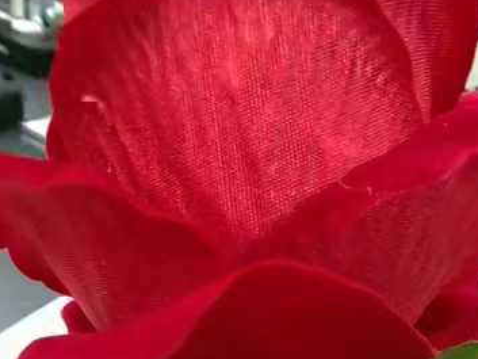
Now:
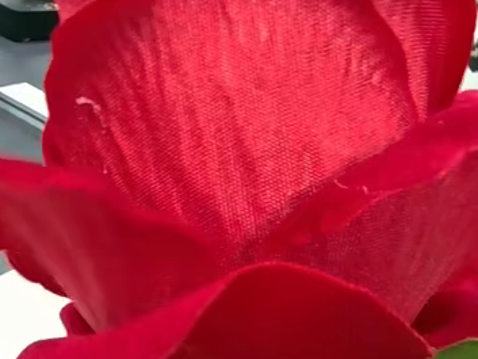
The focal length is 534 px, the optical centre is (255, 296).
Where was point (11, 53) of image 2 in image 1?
[34, 90]
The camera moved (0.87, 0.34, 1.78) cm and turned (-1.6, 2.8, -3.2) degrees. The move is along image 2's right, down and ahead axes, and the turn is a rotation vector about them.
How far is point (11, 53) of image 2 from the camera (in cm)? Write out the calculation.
In image 1: (34, 90)
Lens distortion: small
Corrected for the turn = (34, 90) rotated by (1.6, -2.8, 3.2) degrees = (13, 55)
Parallax in x = 13 - 11 = 2 px, too small to triangulate
Depth ~ 309.9 cm
